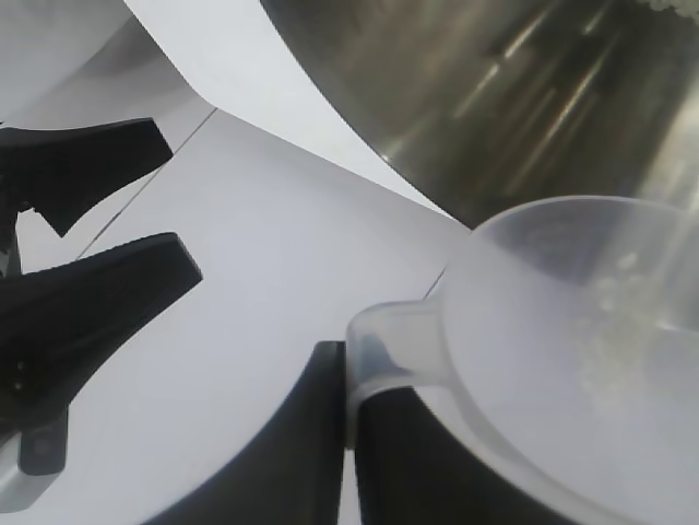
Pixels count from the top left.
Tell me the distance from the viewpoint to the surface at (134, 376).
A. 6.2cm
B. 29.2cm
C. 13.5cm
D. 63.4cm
D
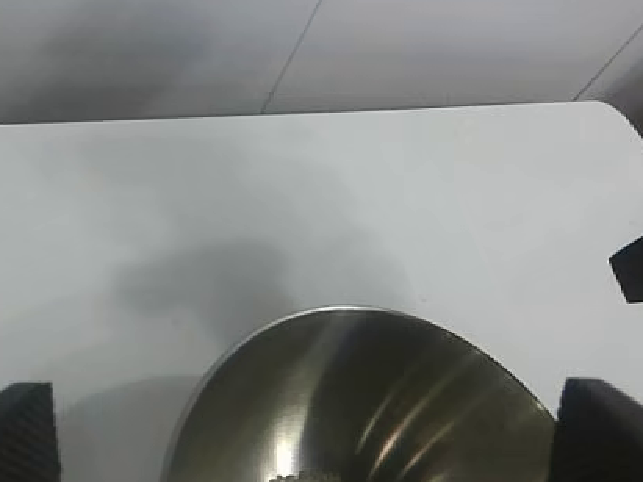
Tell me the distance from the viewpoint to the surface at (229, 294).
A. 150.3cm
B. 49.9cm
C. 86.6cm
B
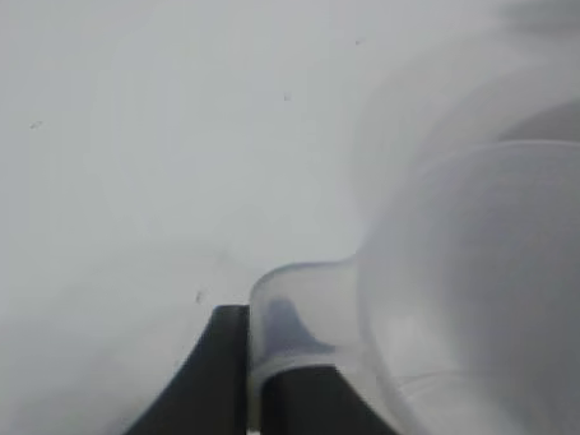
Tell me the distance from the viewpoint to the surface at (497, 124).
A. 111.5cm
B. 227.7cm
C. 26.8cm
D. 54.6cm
C
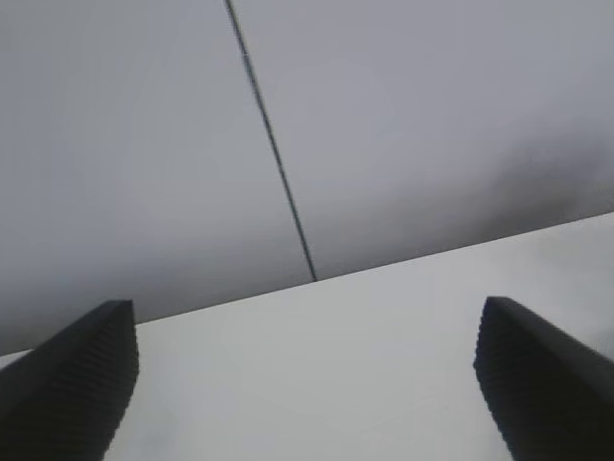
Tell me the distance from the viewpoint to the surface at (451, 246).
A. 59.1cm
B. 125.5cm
A
